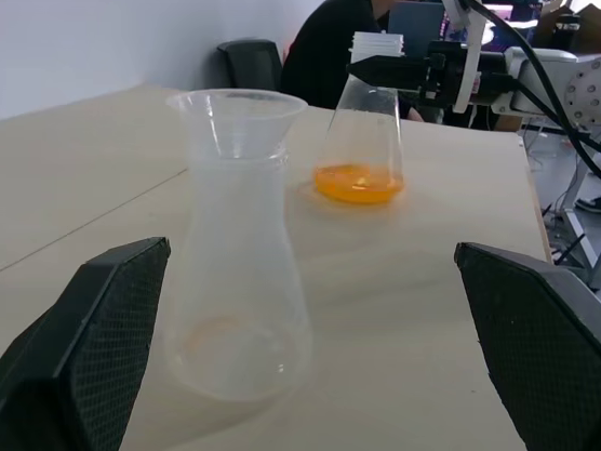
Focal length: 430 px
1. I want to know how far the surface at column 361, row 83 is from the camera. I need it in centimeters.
roughly 38.1 cm
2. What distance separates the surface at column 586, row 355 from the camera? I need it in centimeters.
roughly 6.2 cm
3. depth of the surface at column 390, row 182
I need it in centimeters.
roughly 42.0 cm
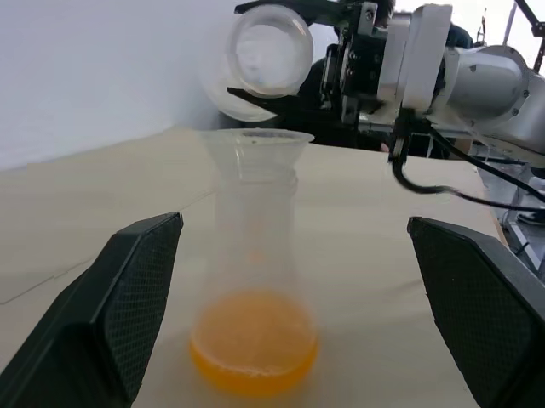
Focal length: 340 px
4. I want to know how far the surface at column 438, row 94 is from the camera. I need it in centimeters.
roughly 23.0 cm
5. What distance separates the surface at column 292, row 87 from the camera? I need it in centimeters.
roughly 22.8 cm
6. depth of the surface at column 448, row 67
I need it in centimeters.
roughly 22.2 cm
